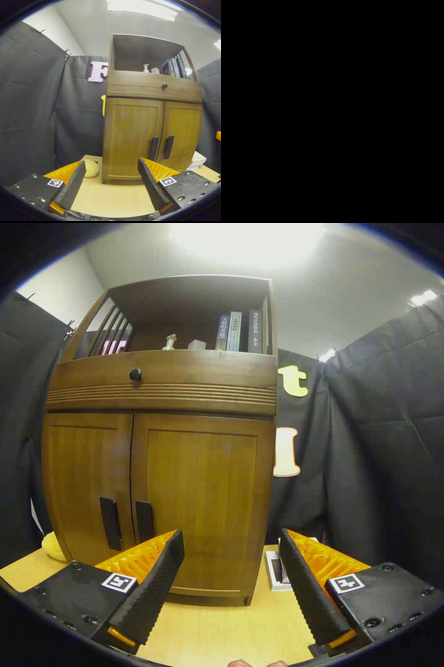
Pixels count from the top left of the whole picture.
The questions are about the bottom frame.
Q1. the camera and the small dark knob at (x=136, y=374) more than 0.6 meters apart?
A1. No

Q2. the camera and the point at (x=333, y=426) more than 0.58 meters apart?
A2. Yes

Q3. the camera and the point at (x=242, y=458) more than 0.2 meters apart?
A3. Yes

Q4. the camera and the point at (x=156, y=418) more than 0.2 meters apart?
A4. Yes

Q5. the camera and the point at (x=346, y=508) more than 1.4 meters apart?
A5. No

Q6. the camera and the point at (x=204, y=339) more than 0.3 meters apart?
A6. Yes

